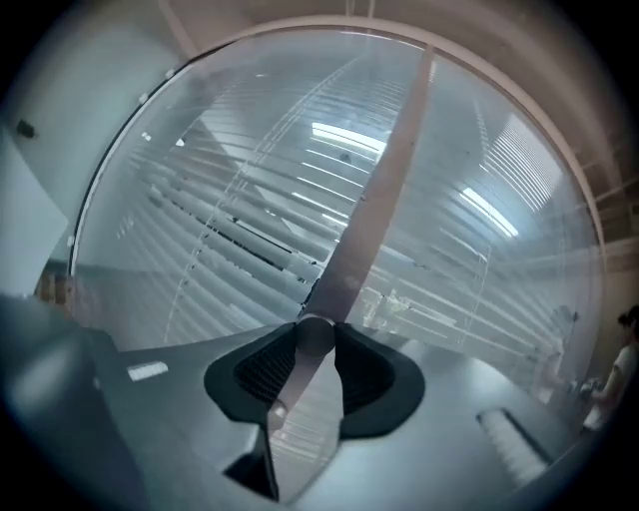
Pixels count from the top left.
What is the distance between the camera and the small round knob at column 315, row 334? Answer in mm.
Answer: Roughly 100 millimeters from the viewpoint.
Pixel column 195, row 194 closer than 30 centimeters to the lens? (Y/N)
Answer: Y.
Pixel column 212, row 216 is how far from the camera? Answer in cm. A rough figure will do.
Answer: Somewhere near 17 centimeters.
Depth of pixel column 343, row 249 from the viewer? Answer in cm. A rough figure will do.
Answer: About 11 centimeters.
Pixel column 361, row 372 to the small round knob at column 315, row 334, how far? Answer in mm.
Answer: I get 43 millimeters.
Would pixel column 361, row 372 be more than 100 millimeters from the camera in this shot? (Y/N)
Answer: N.
